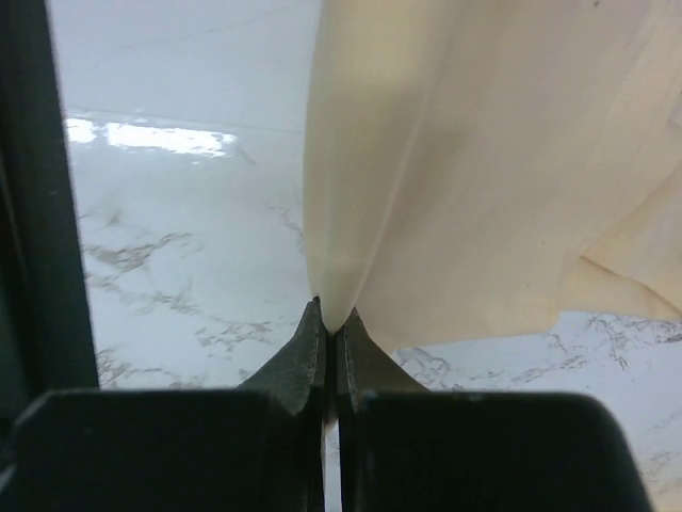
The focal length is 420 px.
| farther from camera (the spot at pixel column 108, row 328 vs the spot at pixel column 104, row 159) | The spot at pixel column 108, row 328 |
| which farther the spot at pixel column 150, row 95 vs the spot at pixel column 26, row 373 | The spot at pixel column 26, row 373 |
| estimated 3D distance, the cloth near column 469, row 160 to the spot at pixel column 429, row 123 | 3 centimeters |
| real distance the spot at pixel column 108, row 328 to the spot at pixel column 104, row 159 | 9 centimeters |
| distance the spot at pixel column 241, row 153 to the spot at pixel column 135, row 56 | 6 centimeters |
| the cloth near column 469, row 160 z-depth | 21 centimeters |
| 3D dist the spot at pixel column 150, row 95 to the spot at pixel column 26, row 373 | 18 centimeters |
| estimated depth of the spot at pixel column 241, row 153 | 20 centimeters |
